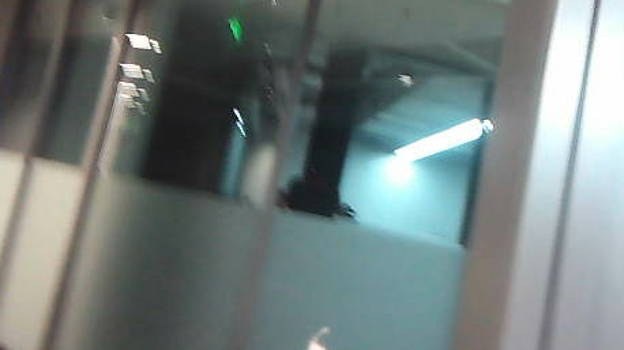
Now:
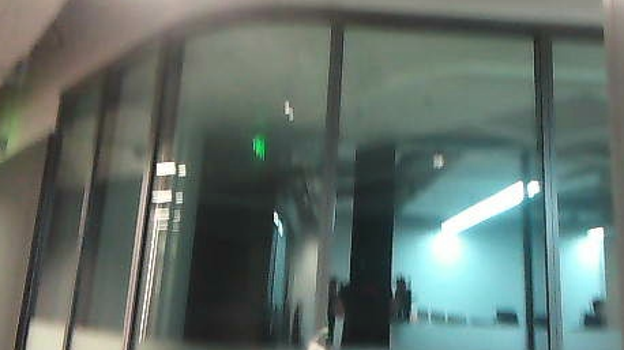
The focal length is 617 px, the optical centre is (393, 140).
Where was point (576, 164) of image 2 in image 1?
hidden
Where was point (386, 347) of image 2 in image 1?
[331, 219]
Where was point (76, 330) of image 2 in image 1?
[36, 162]
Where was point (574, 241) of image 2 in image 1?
hidden
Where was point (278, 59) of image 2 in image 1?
out of view
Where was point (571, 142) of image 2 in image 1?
hidden
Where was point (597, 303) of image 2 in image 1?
hidden
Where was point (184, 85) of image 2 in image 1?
out of view
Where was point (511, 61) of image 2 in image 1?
out of view
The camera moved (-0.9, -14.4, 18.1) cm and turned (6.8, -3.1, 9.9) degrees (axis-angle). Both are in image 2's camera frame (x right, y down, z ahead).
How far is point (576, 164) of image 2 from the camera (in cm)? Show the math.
In image 1: hidden, so can't triangulate
Estimated depth: about 285.1 cm
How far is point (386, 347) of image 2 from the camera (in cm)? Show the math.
In image 1: (331, 219)
Lens distortion: small
With the camera's turn undone = (331, 219) rotated by (-6.8, 3.1, -9.9) degrees = (385, 301)
Disparity in y = 301 - 347 = -46 px
Pixels from centre = 301 - 140 = 161 px
Depth = (focal length * move down - pixels from centre * move ahead) / disparity = (617 * (-14.4) - 161 * 18.1) / (-46) = (-8884.8 - 2914.1) / (-46) = -11798.9 / (-46) = 256.5 cm
